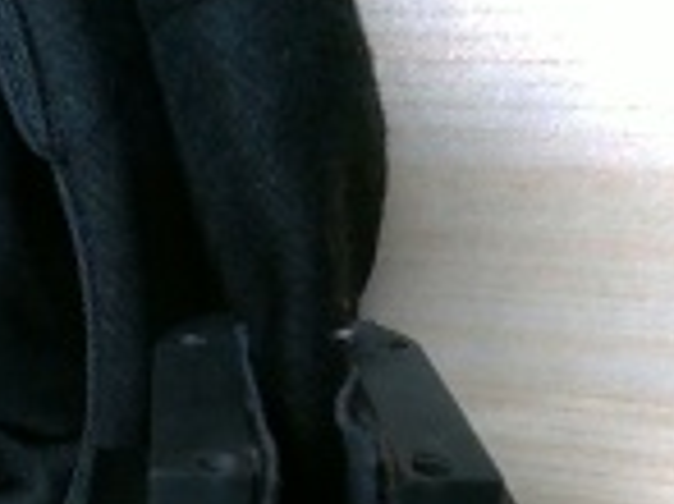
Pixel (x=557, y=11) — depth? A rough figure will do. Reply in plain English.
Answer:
About 5 in.
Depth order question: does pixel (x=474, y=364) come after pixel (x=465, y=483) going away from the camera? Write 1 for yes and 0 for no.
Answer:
1
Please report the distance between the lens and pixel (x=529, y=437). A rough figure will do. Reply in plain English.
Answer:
Maybe 5 in.
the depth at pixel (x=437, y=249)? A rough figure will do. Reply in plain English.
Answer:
It's 5 in away.
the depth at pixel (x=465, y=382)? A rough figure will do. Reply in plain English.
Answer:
It's roughly 5 in from the lens.
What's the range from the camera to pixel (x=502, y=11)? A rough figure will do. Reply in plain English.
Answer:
About 5 in.
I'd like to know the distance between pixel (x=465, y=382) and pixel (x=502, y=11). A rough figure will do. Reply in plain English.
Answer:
About 2 in.
